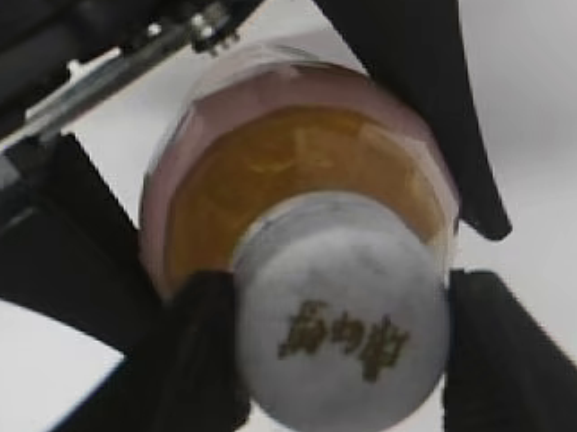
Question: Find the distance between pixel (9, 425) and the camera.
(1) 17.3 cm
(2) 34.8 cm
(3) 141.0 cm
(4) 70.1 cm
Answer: (2)

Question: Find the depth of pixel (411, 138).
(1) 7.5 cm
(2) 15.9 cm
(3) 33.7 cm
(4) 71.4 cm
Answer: (2)

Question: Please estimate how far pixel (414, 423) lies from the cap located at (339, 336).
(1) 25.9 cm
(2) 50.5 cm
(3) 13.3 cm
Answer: (1)

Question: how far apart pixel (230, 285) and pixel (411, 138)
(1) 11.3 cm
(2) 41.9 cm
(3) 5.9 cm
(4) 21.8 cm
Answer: (3)

